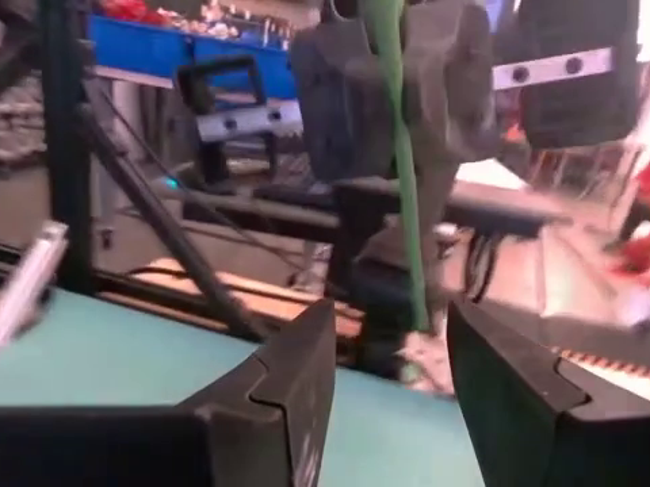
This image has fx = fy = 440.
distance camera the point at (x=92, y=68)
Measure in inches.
17.3 inches.
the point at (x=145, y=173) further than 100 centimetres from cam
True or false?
False.
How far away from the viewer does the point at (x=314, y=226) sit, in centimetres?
79.6 centimetres.
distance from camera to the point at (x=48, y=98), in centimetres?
43.8 centimetres.
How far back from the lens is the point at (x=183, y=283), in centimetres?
57.9 centimetres.
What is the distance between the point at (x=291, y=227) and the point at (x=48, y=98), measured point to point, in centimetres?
43.3 centimetres.
